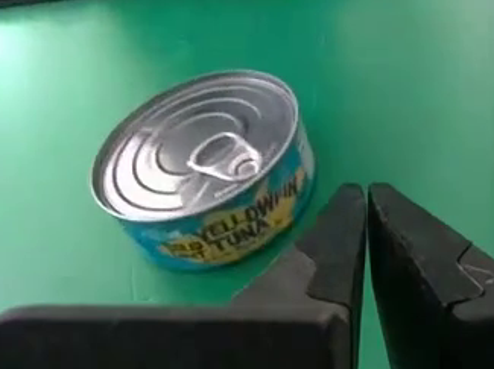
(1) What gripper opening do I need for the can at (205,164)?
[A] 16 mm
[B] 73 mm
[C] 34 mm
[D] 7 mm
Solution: B
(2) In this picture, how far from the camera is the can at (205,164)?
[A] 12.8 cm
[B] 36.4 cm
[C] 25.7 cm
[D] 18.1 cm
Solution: D
